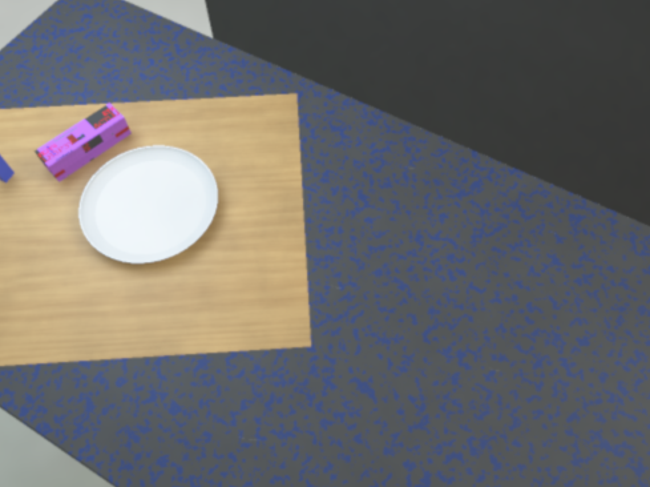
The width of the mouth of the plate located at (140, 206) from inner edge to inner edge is 0.149 m.
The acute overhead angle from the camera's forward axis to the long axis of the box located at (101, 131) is 46°.
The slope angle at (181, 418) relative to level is 0°.
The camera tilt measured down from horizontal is 62°.
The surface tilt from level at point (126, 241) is 0°.
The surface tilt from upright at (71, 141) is 89°.
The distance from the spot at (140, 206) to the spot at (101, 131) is 0.102 m.
